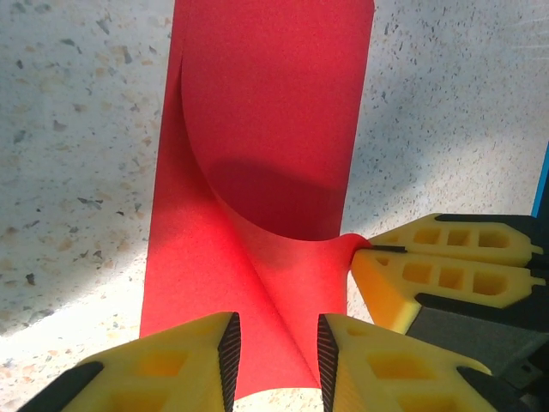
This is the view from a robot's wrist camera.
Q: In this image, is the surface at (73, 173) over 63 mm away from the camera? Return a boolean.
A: true
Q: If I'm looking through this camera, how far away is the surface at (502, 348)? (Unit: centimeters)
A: 10.5 cm
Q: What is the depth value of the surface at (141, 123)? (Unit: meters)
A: 0.102 m
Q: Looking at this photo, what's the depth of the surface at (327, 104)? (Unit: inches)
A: 6.0 in
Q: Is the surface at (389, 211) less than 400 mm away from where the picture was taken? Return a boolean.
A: true
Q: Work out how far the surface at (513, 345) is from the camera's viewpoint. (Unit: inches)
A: 4.0 in
